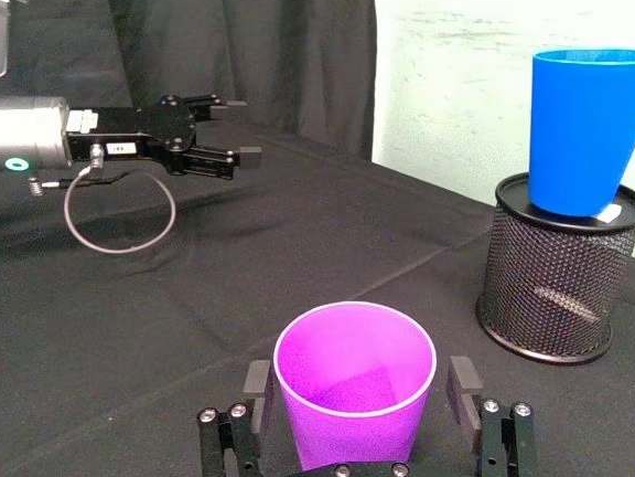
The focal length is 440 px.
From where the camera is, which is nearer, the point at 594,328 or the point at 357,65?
the point at 594,328

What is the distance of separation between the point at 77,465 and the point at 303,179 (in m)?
0.420

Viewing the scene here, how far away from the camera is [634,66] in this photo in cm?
18.9

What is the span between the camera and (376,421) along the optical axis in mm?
140

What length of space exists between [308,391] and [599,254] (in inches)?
7.01

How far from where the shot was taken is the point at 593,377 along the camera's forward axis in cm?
26.2

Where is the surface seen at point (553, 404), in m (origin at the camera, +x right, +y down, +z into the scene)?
(0.136, 0.095, 0.245)

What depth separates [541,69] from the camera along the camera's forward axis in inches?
8.47

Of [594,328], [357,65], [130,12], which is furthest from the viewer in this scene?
[357,65]

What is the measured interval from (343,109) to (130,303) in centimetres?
71.0

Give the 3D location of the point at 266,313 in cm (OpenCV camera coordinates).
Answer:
(-3.8, 5.6, 32.9)

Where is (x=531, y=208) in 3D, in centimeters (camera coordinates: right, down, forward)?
(12.6, -1.8, 25.1)

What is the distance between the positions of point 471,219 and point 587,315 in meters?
0.215

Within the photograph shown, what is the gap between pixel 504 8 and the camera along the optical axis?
69.4 cm

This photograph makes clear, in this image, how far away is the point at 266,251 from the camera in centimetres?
41.2

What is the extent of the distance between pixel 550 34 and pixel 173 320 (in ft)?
2.230

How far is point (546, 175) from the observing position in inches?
9.29

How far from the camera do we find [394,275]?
0.370 meters

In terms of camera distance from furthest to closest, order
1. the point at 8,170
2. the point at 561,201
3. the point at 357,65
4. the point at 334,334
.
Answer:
the point at 357,65, the point at 8,170, the point at 561,201, the point at 334,334

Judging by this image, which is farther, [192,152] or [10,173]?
[10,173]

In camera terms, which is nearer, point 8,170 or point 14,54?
point 8,170

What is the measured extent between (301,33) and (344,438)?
858mm

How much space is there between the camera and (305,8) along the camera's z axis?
2.752 feet
